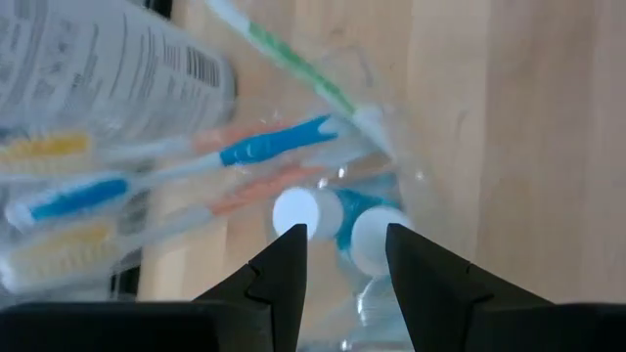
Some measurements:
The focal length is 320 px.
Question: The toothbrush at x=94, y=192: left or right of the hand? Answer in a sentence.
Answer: Aligning the TCP with the toothbrush at x=94, y=192 requires a shift to the left.

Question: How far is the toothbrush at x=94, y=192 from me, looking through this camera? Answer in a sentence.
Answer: Relative to the camera, the toothbrush at x=94, y=192 sits at a depth of 9.8 cm.

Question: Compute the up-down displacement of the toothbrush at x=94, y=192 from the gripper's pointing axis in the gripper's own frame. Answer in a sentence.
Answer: The up/down offset of the toothbrush at x=94, y=192 from the tool axis, in the gripper's own frame, is 1.8 cm up.

